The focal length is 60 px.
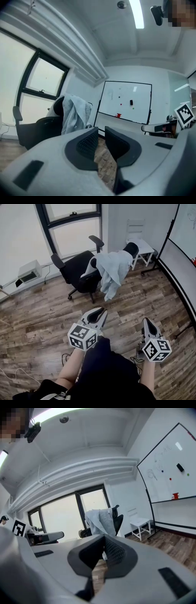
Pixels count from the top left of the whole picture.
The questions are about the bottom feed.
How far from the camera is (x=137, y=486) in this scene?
1563 millimetres

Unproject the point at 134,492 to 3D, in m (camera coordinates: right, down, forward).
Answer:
(1.123, -0.427, 1.553)

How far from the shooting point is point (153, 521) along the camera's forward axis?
1163mm

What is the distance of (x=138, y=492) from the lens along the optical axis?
1550 mm

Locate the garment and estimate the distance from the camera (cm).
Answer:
[99, 519], 40.4 cm

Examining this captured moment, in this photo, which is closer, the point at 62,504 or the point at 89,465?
the point at 89,465

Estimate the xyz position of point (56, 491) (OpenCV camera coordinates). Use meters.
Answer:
(-1.266, -0.438, 1.536)

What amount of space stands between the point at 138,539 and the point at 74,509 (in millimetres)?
2037

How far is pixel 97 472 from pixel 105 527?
60.98 inches

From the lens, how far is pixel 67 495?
1798 mm

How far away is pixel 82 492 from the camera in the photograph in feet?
5.890

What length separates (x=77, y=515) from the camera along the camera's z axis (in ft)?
5.896

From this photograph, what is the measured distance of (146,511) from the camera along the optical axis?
139.8cm

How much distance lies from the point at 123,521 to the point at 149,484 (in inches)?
44.73

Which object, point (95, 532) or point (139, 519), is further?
point (139, 519)

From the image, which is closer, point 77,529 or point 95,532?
point 95,532

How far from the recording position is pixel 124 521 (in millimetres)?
1488

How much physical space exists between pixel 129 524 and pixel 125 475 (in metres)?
1.565
